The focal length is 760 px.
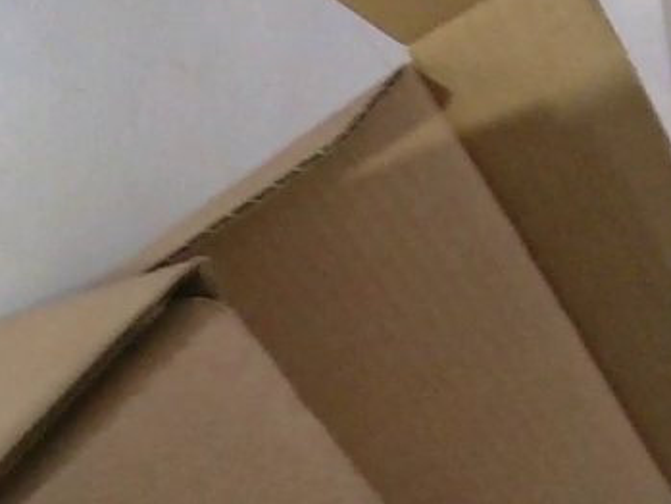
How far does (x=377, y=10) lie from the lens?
0.190 metres

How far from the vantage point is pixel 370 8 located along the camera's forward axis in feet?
0.624

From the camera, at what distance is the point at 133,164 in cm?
28.7

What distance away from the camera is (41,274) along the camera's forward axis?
25.6 cm

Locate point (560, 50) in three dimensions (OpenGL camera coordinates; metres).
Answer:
(0.053, 0.047, -0.185)

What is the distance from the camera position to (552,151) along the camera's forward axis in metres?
0.203

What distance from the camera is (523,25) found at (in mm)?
186

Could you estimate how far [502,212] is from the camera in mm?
224

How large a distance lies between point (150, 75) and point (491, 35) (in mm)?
157

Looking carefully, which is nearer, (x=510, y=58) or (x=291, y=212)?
(x=510, y=58)

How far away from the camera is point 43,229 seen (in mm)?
259

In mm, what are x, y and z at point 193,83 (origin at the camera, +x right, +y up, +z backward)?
(-58, 68, -313)

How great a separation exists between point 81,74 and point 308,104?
0.356 feet

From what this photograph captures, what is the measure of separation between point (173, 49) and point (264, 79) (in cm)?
4.5

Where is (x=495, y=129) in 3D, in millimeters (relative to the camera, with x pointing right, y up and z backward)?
(42, 32, -206)

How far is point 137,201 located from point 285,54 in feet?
0.351

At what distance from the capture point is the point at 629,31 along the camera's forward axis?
22.45 inches

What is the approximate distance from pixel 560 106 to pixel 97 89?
6.78 inches

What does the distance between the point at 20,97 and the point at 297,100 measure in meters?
0.126
